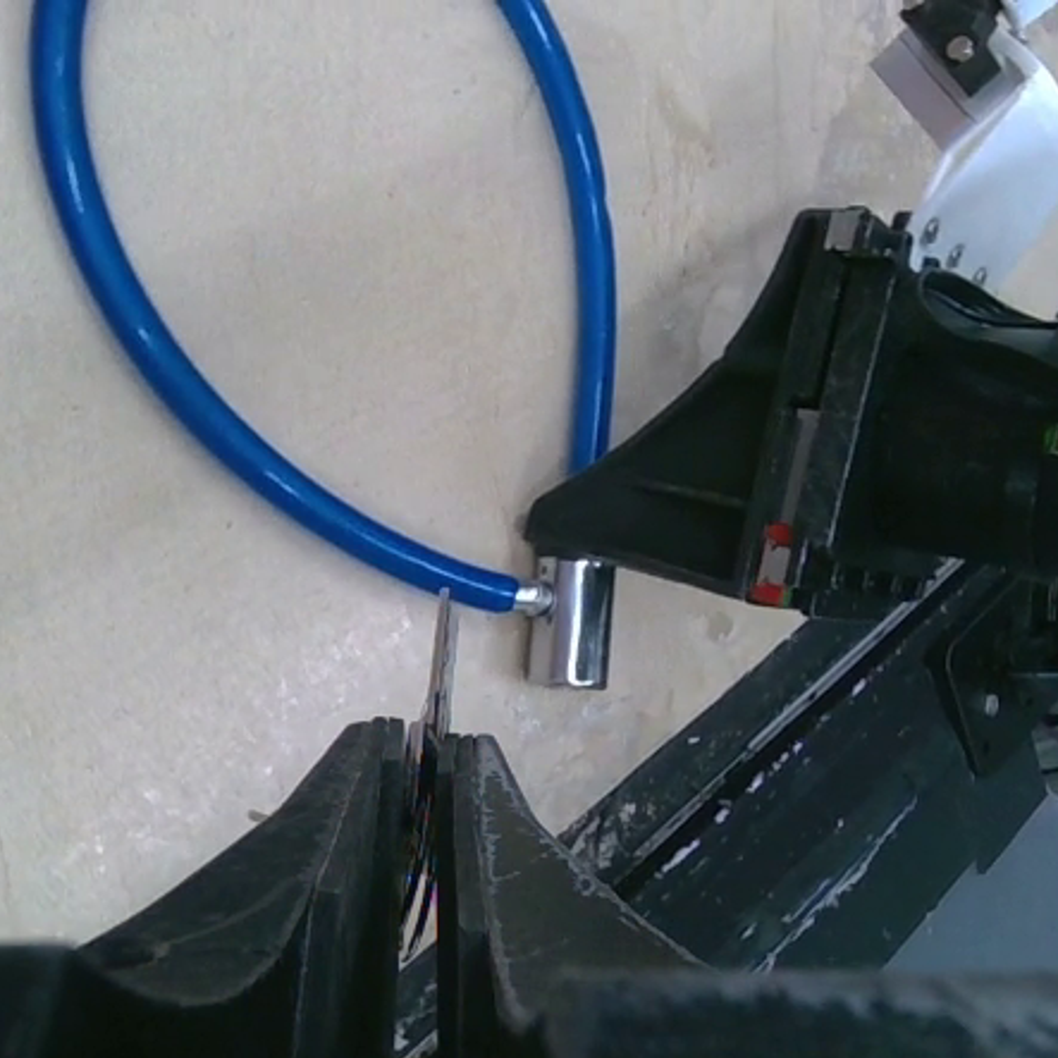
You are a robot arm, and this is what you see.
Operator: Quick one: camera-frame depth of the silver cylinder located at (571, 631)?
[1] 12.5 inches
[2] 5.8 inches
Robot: [1] 12.5 inches
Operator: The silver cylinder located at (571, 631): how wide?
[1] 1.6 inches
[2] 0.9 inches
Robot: [2] 0.9 inches
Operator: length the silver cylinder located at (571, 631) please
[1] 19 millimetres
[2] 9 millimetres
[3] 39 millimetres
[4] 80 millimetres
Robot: [3] 39 millimetres
